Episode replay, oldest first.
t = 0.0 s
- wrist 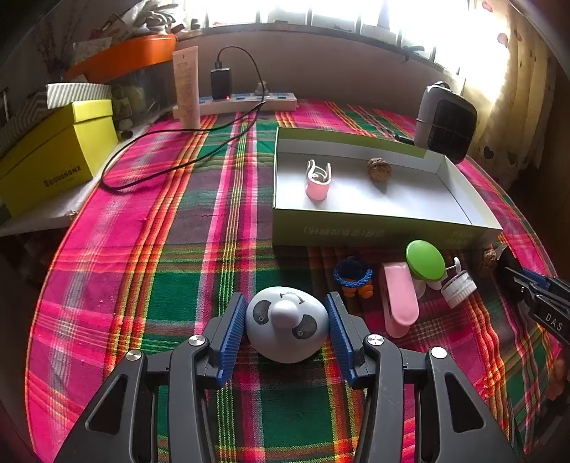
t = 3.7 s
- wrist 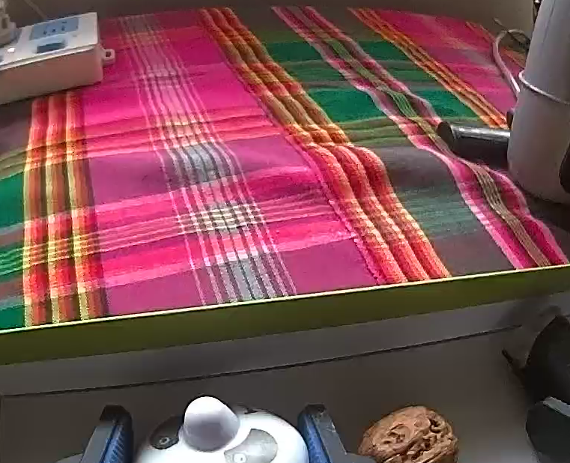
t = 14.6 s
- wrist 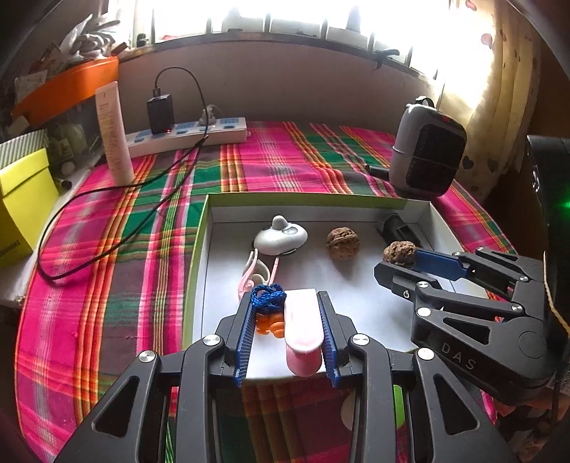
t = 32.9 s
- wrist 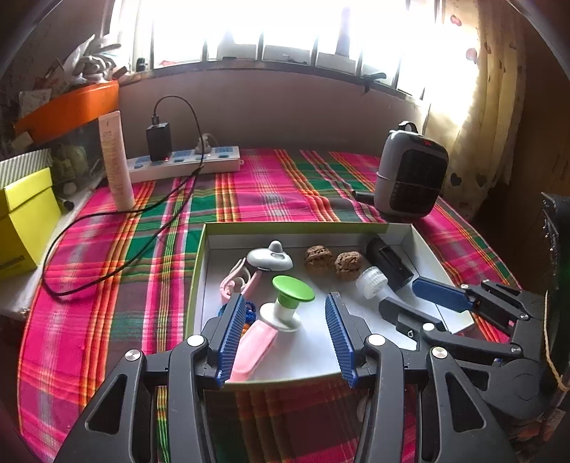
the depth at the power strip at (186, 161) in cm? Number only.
33.7
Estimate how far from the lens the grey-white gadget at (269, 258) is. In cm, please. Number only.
18.7
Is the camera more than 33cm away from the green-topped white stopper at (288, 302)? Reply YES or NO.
NO
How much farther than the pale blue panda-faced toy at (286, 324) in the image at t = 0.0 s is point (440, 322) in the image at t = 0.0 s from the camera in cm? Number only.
2.5
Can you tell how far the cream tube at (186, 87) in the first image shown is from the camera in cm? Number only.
24.7
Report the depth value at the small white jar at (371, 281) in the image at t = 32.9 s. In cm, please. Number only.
18.3
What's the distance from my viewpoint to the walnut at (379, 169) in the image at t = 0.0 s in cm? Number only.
21.1
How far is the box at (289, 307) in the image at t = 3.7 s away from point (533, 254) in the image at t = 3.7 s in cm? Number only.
14.1
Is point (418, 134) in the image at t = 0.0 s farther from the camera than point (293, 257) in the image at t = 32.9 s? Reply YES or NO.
YES
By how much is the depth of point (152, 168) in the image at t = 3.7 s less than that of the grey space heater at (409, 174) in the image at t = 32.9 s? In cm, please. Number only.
6.3
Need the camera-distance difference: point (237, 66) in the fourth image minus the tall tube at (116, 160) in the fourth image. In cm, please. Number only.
18.2
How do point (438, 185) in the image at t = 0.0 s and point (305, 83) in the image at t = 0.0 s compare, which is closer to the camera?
point (438, 185) in the image at t = 0.0 s
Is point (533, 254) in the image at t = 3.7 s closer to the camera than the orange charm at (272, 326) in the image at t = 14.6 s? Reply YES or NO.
NO
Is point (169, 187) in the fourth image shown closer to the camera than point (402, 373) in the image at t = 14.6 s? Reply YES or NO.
NO
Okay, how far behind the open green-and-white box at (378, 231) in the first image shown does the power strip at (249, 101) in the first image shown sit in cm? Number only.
20.9
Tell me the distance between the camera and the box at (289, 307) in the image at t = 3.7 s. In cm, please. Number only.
11.5
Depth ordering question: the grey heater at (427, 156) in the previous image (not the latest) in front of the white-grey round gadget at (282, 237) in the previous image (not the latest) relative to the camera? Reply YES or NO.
NO
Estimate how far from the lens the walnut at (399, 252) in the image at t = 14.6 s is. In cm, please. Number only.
14.5
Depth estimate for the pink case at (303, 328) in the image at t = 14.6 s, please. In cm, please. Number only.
9.5
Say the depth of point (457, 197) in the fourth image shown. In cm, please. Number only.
62.1
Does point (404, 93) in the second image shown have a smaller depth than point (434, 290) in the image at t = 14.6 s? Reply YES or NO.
NO
